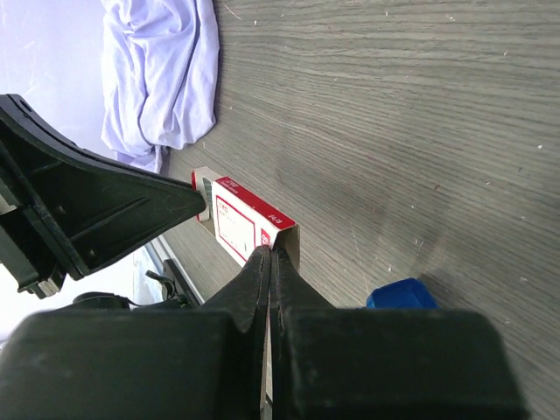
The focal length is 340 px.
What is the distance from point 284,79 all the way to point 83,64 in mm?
425

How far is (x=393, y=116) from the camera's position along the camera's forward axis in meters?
0.170

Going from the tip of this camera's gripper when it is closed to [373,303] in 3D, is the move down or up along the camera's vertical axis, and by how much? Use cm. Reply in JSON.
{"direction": "down", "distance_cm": 2.1}

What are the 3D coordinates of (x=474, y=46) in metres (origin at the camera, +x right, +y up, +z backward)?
(0.080, 0.067, -0.136)

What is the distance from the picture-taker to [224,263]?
347 millimetres

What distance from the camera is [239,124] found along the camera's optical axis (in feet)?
0.982

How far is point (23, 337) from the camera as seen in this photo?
32 mm

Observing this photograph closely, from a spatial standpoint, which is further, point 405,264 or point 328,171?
point 328,171

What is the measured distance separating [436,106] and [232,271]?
0.781 feet

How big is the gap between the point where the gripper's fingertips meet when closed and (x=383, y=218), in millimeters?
68

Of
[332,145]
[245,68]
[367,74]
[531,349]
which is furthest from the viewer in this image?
[245,68]

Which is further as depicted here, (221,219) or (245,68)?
(245,68)

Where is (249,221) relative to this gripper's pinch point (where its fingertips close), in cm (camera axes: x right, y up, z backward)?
(-1.0, 1.4, -1.2)

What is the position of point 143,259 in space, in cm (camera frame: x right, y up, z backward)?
(-23.7, -8.2, -62.0)

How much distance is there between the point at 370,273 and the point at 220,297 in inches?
4.80

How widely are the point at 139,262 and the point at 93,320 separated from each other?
0.669 metres

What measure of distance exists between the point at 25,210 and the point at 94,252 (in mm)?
41

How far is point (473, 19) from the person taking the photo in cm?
13.6

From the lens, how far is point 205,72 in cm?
31.6

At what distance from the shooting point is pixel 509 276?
13.3 cm

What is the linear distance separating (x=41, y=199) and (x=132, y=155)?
1.104 ft

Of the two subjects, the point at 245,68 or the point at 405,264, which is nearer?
the point at 405,264

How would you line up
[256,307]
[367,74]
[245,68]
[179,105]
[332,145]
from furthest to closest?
[179,105] → [245,68] → [332,145] → [367,74] → [256,307]

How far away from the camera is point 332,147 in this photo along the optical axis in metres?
0.207

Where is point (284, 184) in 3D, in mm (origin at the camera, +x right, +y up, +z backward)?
(7, 22, -250)

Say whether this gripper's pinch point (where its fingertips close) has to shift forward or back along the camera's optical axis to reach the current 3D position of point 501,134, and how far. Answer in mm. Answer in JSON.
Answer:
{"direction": "back", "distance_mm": 18}

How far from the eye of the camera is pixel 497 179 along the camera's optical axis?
0.133 m
